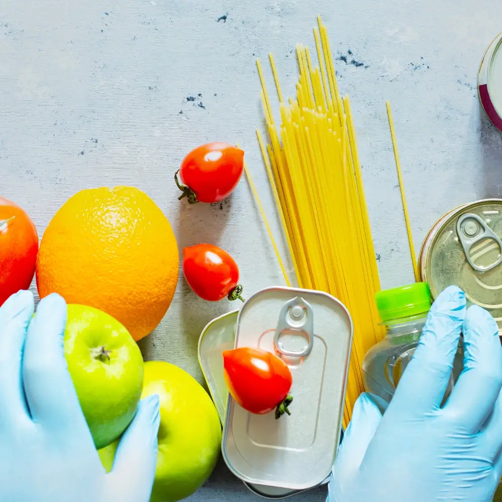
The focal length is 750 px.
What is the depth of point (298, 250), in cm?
44.2
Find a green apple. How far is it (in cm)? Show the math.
Pixel: (103, 371)
Edge pixels: (89, 307), (116, 437)
Apparent size = sqrt((116 - 89)**2 + (437 - 307)**2) = 133 px
Real size ~ 6.1 cm
Distance = focal length * real size / apparent size = 750 * 6.1 / 133 = 34.4 cm
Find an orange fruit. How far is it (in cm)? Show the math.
Pixel: (111, 256)
Edge pixels: (57, 212), (168, 305)
Apparent size = sqrt((168 - 57)**2 + (305 - 212)**2) = 145 px
Real size ~ 7.4 cm
Distance = focal length * real size / apparent size = 750 * 7.4 / 145 = 38.3 cm
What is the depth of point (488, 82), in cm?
42.7
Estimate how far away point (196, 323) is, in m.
0.45
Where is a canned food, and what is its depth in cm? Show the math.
Pixel: (312, 389)
Edge pixels: (279, 487), (306, 290)
Apparent size = sqrt((306 - 279)**2 + (487 - 290)**2) = 199 px
Real size ~ 10.8 cm
Distance = focal length * real size / apparent size = 750 * 10.8 / 199 = 40.7 cm
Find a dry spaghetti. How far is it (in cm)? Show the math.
Pixel: (323, 195)
Edge pixels: (298, 44), (347, 421)
Apparent size = sqrt((347 - 298)**2 + (421 - 44)**2) = 380 px
Real size ~ 22.3 cm
Distance = focal length * real size / apparent size = 750 * 22.3 / 380 = 44.0 cm
